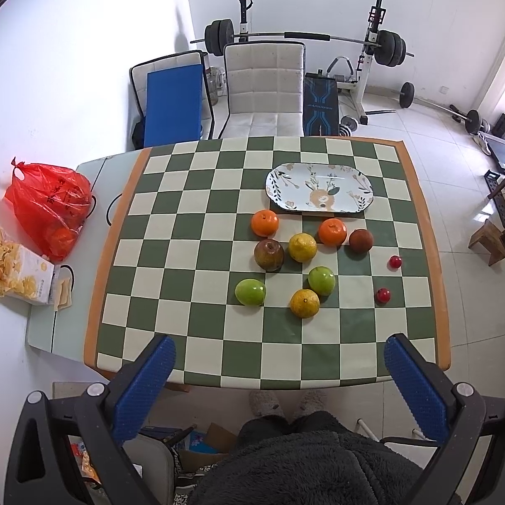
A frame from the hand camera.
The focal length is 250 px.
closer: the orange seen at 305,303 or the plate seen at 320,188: the orange
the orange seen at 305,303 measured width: 6 centimeters
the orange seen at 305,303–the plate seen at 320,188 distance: 32 centimeters
